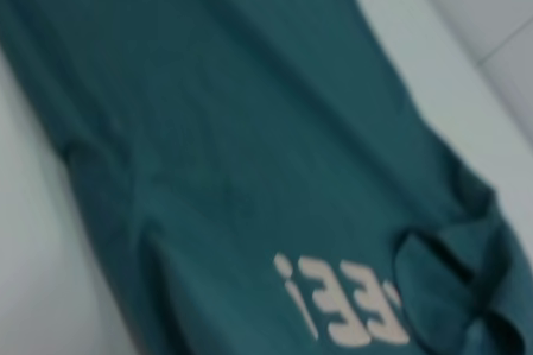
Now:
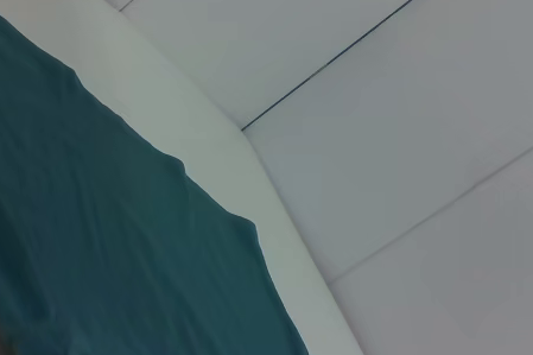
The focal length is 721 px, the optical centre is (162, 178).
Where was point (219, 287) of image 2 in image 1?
[355, 123]
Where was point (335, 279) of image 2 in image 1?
[486, 60]
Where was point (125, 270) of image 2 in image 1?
[240, 144]
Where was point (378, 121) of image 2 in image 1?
out of view
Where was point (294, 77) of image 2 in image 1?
out of view
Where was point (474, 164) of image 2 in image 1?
out of view
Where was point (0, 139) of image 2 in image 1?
[53, 16]
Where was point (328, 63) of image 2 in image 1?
out of view
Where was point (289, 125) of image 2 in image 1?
out of view
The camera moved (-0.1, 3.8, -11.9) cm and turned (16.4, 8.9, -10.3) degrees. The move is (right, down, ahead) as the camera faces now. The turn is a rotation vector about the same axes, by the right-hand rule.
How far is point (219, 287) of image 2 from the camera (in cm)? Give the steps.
Match in image 1: (355, 123)
Lens distortion: small
Corrected for the turn = (355, 123) rotated by (-16.4, -8.9, 10.3) degrees = (230, 355)
Parallax in y = 355 - 287 = 68 px
Pixels from centre = 355 - 178 = 177 px
Depth = (focal length * move down - pixels from centre * move ahead) / parallax = (721 * 3.8 - 177 * (-11.9)) / 68 = (2739.8 - (-2106.3)) / 68 = 4846.1 / 68 = 71.3 cm
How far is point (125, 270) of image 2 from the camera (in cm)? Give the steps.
Match in image 1: (240, 144)
Lens distortion: small
Corrected for the turn = (240, 144) rotated by (-16.4, -8.9, 10.3) degrees = (114, 358)
Parallax in y = 358 - 270 = 88 px
Pixels from centre = 358 - 178 = 180 px
Depth = (focal length * move down - pixels from centre * move ahead) / parallax = (721 * 3.8 - 180 * (-11.9)) / 88 = (2739.8 - (-2142)) / 88 = 4881.8 / 88 = 55.5 cm
